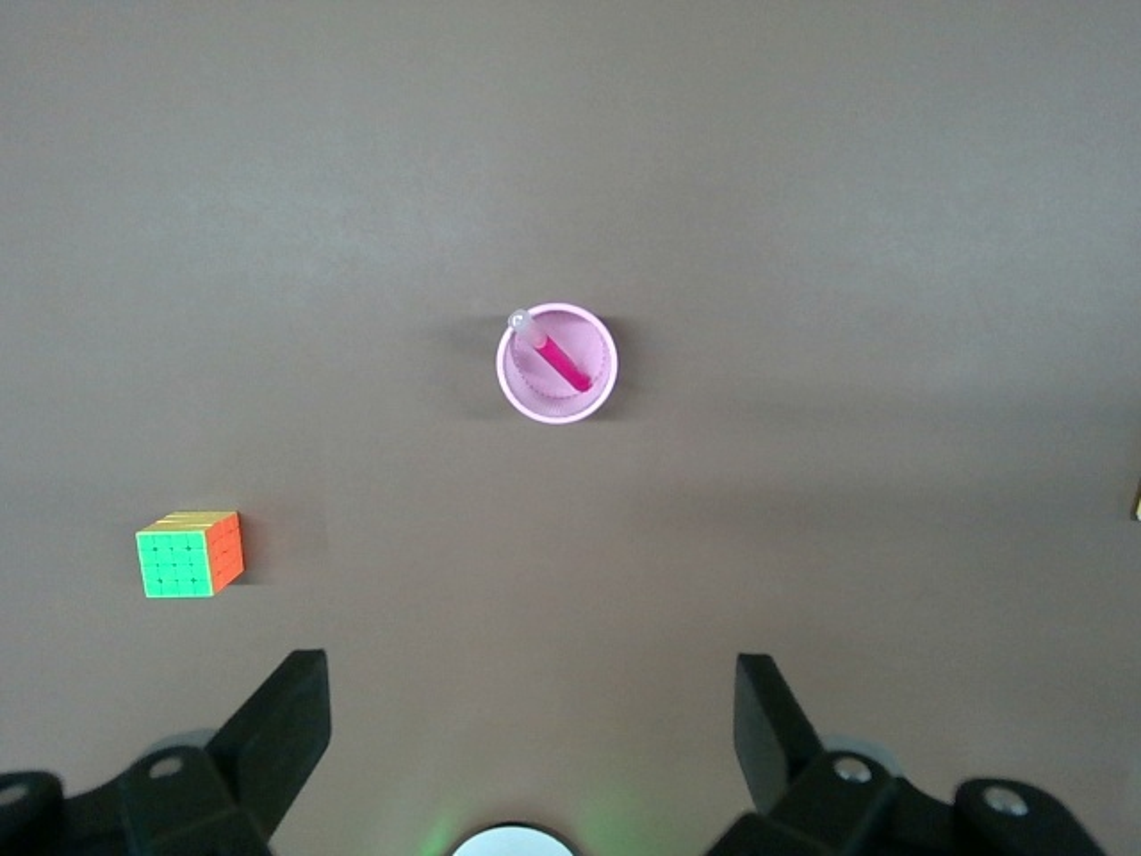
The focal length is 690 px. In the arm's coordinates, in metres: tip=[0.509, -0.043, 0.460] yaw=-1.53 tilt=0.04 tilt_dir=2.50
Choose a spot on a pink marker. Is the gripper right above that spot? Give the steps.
Pink marker: at (521, 321)
Going straight down, the gripper lands at: (576, 443)
Error right in the picture: about -0.035 m
Error up in the picture: about 0.105 m
Picture right, in the arm's axes = (cos(yaw), sin(yaw)) = (cos(-1.53), sin(-1.53)) = (0.041, -0.999)
Picture up, in the arm's axes = (-sin(yaw), cos(yaw)) = (0.999, 0.041)
Move = error right * picture right + error up * picture up = -0.035 * (0.041, -0.999) + 0.105 * (0.999, 0.041) = (0.103, 0.039) m
Target = tip + move = (0.509, -0.043) + (0.103, 0.039) = (0.612, -0.004) m
Distance to move = sqrt(0.103^2 + 0.039^2) = 0.110 m
Lined up (within 0.02 m)? 0.110 >= 0.02, so no
